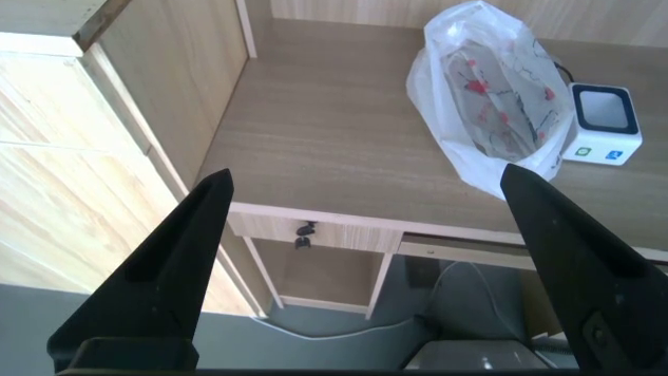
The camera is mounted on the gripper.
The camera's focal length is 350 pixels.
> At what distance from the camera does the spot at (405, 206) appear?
47.5cm
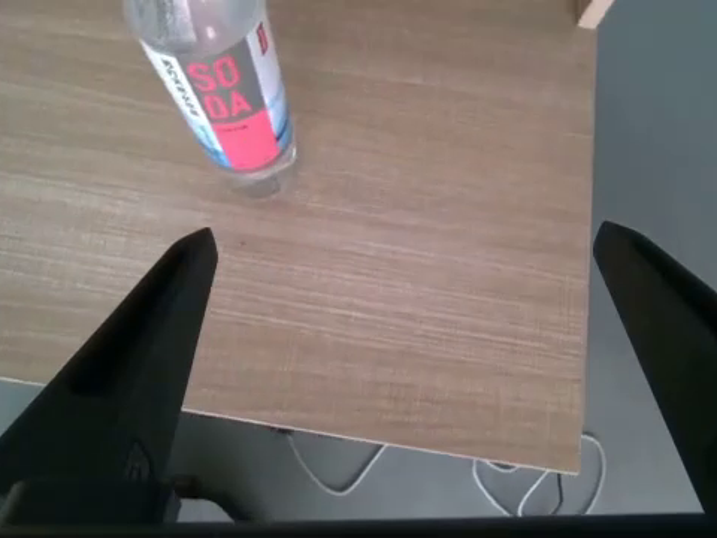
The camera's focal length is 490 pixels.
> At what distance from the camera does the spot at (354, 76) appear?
35.1cm
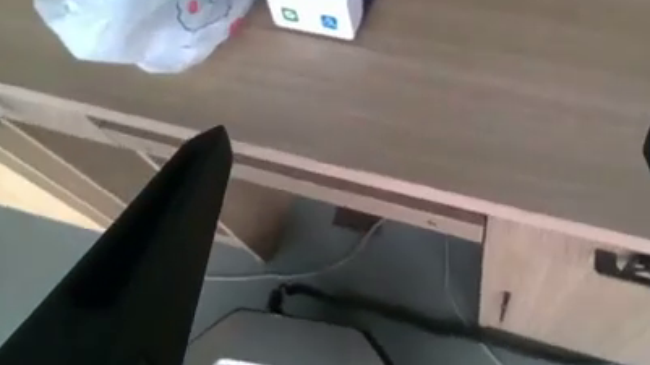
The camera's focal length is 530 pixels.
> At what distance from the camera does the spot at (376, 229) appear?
115.4cm
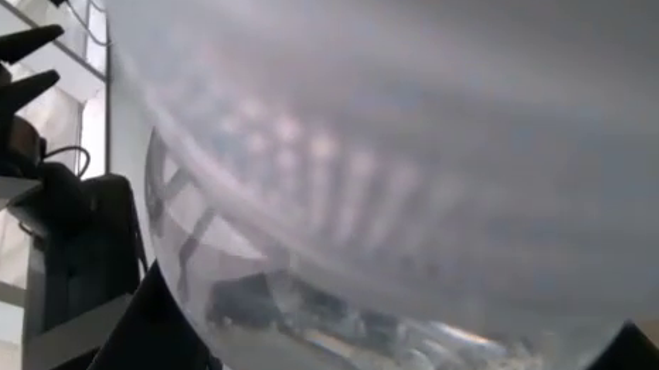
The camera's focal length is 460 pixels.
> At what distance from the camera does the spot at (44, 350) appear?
45.2cm
